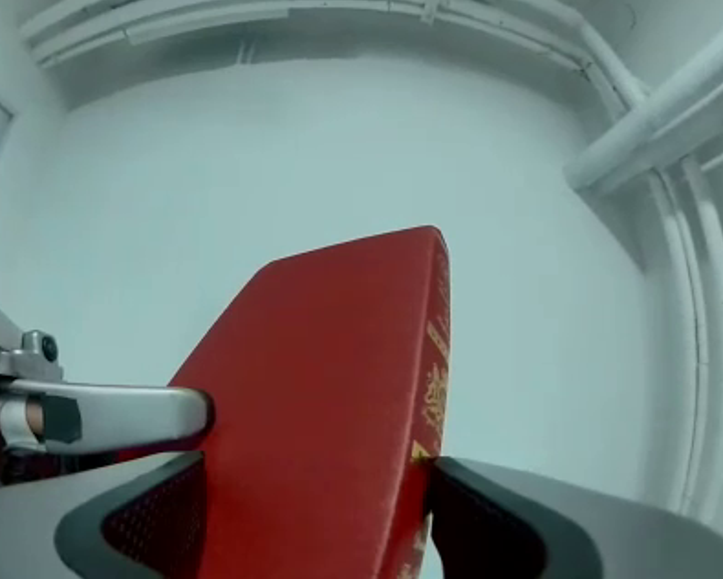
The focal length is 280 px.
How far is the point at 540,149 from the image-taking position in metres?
1.274

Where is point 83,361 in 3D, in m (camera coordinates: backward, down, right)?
(-0.719, 0.245, -1.053)

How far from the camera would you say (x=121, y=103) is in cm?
100.6

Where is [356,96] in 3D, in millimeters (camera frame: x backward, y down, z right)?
(-1159, -881, -4)

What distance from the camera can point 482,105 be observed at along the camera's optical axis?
1273 mm

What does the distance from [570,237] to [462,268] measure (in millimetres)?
642

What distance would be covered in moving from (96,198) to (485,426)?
1855 millimetres

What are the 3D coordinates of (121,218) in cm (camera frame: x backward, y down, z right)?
(-87.6, -32.1, -95.2)

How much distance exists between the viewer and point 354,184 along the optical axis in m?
1.047

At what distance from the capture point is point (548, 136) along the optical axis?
4.305 feet

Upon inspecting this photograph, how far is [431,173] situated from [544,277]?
25.15 inches

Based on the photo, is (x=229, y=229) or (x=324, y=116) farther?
(x=324, y=116)

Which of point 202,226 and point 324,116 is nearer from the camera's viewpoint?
point 202,226

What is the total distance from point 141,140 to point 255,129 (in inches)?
21.45

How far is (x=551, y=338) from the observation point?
1046 mm

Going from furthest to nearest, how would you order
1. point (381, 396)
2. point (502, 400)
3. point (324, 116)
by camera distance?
point (324, 116) → point (502, 400) → point (381, 396)

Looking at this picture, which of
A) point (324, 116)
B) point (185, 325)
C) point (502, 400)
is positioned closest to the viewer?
point (185, 325)

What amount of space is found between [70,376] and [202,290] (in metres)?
0.675

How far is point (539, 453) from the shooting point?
3.053ft

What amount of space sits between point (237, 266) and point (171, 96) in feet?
3.330

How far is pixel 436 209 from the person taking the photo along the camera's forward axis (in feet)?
3.537

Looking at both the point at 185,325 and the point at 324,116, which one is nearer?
the point at 185,325

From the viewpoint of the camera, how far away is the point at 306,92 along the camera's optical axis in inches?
44.47
